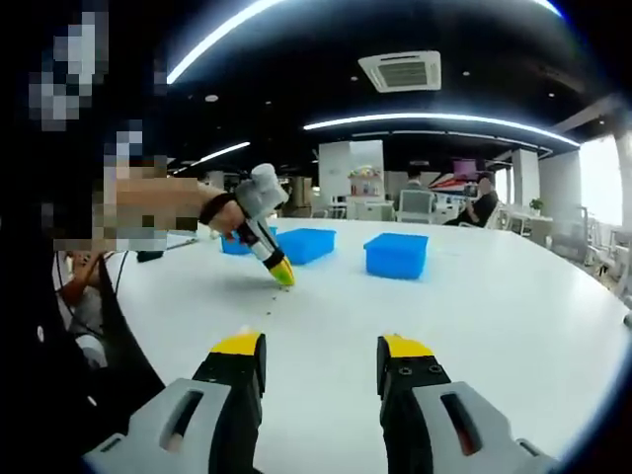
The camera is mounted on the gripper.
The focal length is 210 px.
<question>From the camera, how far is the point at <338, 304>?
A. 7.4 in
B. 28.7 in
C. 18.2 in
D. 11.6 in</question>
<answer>D.</answer>
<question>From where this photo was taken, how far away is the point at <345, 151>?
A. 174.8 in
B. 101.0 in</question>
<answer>A.</answer>
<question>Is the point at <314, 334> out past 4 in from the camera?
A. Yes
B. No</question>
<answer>A.</answer>
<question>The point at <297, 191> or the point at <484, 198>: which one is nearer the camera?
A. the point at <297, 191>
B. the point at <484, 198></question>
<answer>B.</answer>
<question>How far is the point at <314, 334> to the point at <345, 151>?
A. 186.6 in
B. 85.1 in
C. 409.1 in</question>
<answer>A.</answer>
